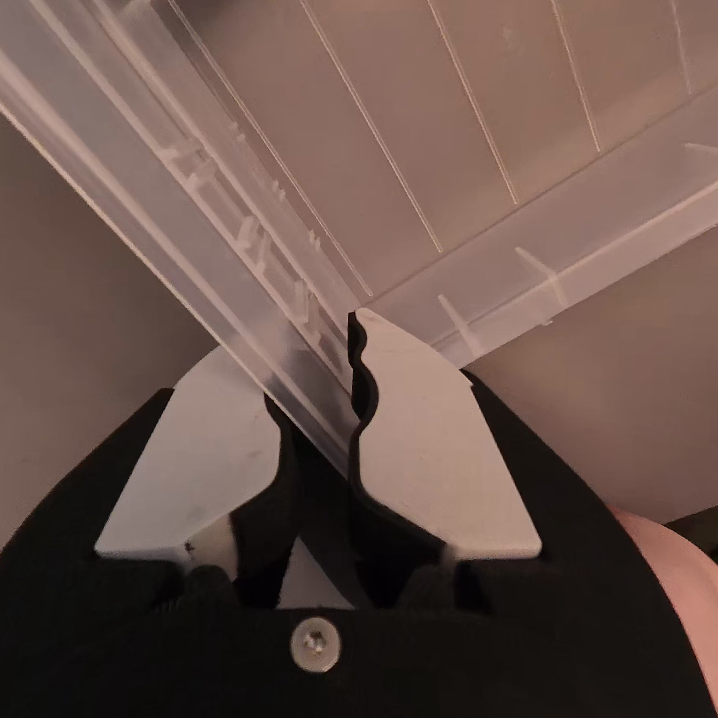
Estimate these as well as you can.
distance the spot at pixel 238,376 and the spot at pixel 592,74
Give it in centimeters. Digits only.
16.3

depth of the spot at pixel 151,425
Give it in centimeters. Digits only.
8.3

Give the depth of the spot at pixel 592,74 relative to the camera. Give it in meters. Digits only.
0.156

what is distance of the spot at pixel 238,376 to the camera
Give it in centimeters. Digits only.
9.6

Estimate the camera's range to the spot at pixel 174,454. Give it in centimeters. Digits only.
7.7

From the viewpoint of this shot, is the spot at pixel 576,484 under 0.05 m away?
No

